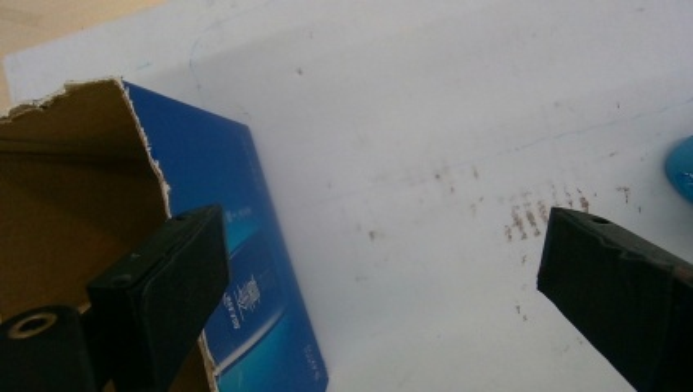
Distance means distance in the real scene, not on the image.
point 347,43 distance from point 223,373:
262 millimeters
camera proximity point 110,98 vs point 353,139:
point 110,98
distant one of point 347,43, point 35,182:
point 347,43
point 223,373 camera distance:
170 millimeters
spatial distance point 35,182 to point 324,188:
197 millimeters
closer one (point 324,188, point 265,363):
point 265,363
